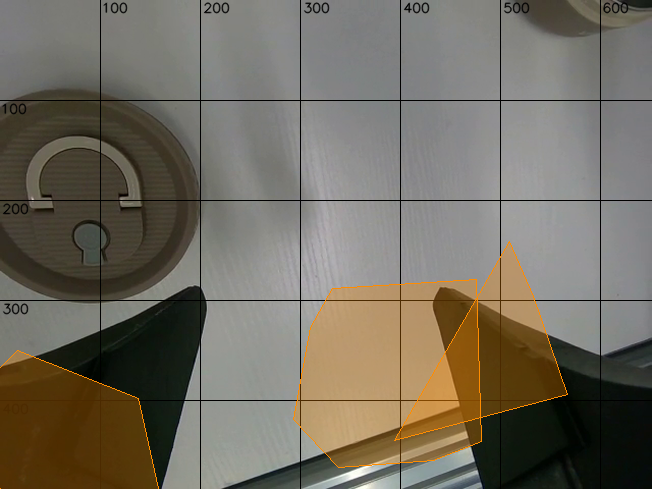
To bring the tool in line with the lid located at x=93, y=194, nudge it left.
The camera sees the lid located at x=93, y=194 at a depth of 8.3 inches.
